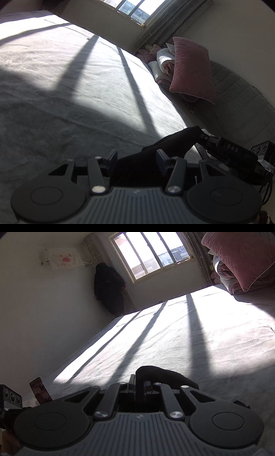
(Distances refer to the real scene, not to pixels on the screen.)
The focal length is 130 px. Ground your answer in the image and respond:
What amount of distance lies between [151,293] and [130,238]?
4.485ft

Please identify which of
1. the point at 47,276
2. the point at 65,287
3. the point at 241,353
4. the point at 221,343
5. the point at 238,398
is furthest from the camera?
the point at 65,287

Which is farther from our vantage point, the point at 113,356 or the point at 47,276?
the point at 47,276

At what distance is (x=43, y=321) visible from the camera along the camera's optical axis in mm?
1374

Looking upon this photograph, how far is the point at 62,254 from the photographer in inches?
60.28

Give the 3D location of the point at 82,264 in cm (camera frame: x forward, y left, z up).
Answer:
(199.4, 112.8, 164.6)

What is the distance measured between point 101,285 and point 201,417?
2.616m

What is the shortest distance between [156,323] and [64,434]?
0.795 meters

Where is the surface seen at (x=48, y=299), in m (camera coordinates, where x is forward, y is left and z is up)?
(1.446, 1.337, 0.687)

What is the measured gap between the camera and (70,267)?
1731mm

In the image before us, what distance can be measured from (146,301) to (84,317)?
1267mm

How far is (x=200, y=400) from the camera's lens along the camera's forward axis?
0.232 ft

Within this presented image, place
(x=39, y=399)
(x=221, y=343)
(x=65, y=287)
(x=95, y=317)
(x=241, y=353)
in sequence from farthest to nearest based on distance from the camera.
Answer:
(x=95, y=317), (x=65, y=287), (x=39, y=399), (x=221, y=343), (x=241, y=353)

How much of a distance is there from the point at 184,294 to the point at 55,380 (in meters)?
2.365

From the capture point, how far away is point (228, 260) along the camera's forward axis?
48.2 centimetres

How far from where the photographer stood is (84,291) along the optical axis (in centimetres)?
210.5

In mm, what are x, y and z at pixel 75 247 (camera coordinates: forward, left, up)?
(1790, 1318, 2031)

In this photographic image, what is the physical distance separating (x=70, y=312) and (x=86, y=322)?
1.124 feet

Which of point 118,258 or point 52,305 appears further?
point 118,258

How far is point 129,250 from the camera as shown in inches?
85.55

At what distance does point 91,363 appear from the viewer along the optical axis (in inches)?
27.27

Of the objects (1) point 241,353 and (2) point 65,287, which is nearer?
(1) point 241,353

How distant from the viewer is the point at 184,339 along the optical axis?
0.463 meters
